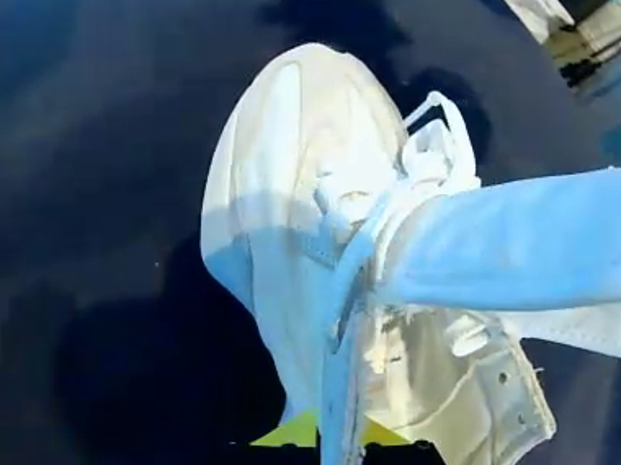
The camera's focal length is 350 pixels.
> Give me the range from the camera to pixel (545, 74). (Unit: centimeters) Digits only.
30.3
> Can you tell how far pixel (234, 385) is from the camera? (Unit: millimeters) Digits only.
177
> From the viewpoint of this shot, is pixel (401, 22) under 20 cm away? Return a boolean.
false
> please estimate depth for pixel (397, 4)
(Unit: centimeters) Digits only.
28.0
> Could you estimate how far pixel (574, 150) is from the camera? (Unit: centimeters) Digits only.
28.0
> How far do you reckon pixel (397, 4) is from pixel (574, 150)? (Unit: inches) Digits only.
9.2
